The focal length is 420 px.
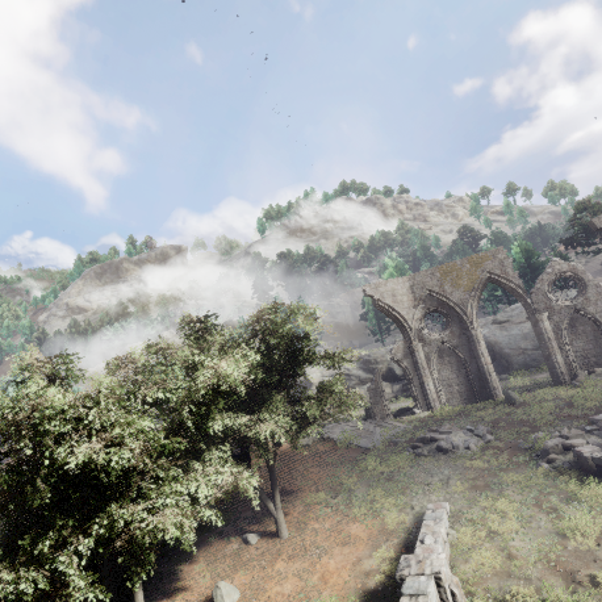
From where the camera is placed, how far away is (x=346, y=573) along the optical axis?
14842mm

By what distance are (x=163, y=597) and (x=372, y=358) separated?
1364 inches

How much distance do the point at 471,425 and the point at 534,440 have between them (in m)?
5.09

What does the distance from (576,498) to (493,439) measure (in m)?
6.69

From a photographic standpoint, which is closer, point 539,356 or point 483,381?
point 483,381

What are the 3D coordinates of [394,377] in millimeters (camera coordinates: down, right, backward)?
(8352, 9697, -46271)

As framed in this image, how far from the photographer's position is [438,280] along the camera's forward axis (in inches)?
1238

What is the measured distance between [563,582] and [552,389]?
17432mm

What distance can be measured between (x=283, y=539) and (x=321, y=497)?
125 inches

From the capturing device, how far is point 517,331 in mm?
42939

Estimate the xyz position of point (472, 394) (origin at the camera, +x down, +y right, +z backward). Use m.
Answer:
(6.54, 11.51, -30.33)

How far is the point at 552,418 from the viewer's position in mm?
23363

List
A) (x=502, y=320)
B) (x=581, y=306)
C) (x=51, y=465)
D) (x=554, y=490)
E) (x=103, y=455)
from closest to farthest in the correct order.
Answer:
(x=103, y=455)
(x=51, y=465)
(x=554, y=490)
(x=581, y=306)
(x=502, y=320)

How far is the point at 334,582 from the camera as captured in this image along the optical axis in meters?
14.5

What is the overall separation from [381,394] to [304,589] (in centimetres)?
1727

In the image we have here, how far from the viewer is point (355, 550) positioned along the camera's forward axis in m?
16.1

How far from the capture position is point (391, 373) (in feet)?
154

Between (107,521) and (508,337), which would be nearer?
(107,521)

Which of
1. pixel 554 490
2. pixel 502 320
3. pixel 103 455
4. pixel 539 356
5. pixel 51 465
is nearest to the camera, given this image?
pixel 103 455

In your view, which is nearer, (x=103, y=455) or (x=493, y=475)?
(x=103, y=455)

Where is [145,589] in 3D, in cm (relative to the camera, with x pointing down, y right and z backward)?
(1160, -629, -1607)

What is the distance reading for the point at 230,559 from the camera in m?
17.0

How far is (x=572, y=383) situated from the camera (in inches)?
1109
